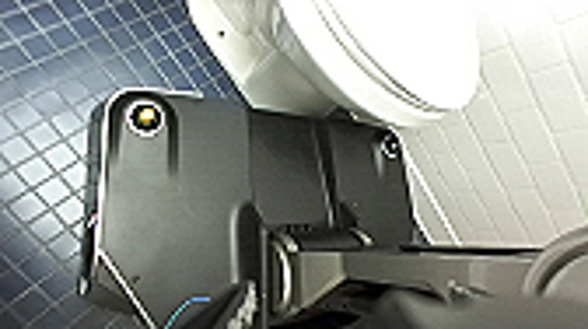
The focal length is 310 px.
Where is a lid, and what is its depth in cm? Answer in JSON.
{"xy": [407, 40], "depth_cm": 52.5}
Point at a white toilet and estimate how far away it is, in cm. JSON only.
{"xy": [376, 57], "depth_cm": 49.1}
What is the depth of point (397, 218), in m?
0.704
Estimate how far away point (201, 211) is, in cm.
48.3
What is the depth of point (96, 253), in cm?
40.2
